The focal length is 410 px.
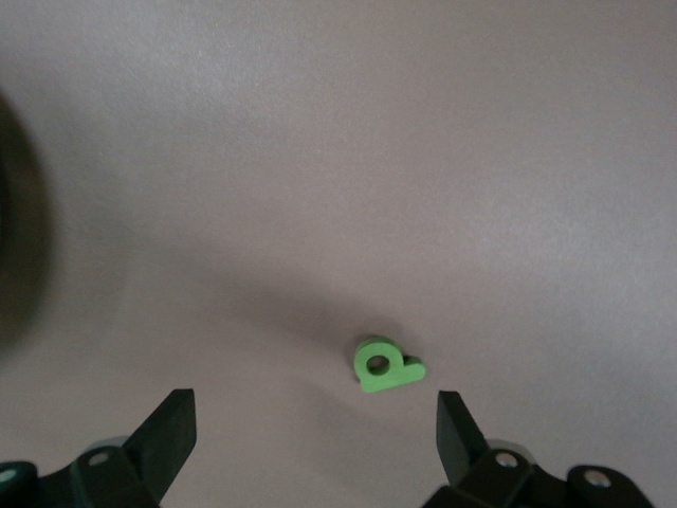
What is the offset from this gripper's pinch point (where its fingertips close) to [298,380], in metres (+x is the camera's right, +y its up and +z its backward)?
(-0.012, 0.000, -0.046)

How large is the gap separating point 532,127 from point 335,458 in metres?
0.190

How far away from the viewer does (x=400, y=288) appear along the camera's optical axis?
200mm

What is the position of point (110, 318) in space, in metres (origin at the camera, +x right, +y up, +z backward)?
(-0.120, -0.031, -0.211)

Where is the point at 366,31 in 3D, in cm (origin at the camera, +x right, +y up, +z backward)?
(1.1, 10.2, -18.3)

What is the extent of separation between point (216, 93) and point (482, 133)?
0.410 ft

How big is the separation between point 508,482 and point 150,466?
9.7 centimetres

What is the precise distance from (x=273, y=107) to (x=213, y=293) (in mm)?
95

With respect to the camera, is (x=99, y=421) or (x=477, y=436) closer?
(x=477, y=436)

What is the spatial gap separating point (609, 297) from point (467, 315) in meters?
0.068

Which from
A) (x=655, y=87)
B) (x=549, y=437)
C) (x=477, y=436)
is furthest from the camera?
(x=549, y=437)

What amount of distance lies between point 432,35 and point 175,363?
0.202 m

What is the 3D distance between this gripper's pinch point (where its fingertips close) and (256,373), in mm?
58

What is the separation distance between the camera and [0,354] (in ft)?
0.714

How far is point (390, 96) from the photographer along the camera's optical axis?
187mm

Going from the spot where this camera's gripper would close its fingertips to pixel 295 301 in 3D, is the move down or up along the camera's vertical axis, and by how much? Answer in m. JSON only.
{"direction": "up", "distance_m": 0.041}

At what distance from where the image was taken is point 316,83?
7.38 inches

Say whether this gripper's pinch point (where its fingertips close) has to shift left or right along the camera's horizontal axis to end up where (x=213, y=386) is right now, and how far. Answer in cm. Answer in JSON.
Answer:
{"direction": "left", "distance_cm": 5.7}

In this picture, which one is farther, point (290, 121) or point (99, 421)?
point (99, 421)

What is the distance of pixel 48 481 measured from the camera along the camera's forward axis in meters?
0.102

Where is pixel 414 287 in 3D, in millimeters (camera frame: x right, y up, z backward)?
(35, -14, -199)

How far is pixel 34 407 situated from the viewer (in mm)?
222

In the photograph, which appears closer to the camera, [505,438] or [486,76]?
[486,76]

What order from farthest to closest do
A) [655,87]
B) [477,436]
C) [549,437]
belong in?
[549,437] → [655,87] → [477,436]

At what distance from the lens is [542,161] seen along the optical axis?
7.35 inches

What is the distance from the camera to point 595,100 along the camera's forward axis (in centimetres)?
18.1

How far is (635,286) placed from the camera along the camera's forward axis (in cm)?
19.2
